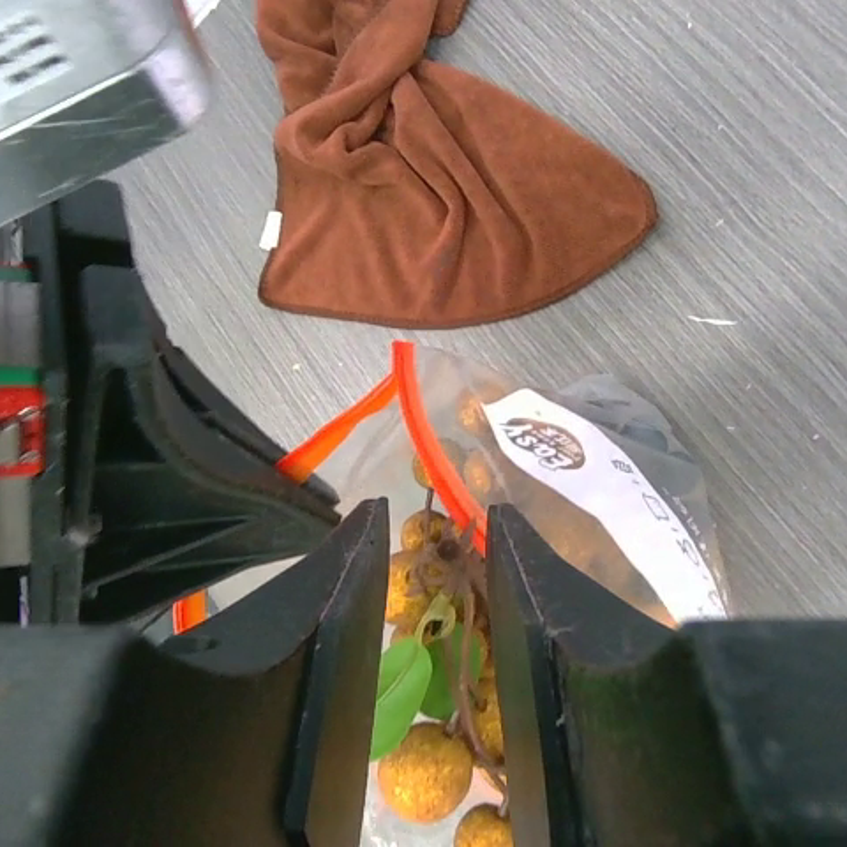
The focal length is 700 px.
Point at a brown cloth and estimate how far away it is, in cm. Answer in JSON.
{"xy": [442, 203], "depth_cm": 44.1}
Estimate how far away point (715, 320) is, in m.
0.387
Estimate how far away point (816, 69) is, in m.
0.377
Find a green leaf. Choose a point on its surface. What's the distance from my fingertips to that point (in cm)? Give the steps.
Where the fingertips would meet: pixel (435, 514), depth ≈ 14.9 cm
Green leaf: pixel (406, 662), depth ≈ 18.9 cm
Forward = object depth - fingertip depth = 18.9 - 14.9 = 4.0 cm
Right of the fingertips ≈ -0.8 cm
Down from the fingertips ≈ 4.5 cm
Straight-line distance = √(forward² + right² + down²) = √(4.0² + (-0.8)² + 4.5²) = 6.1 cm
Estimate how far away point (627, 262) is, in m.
0.406
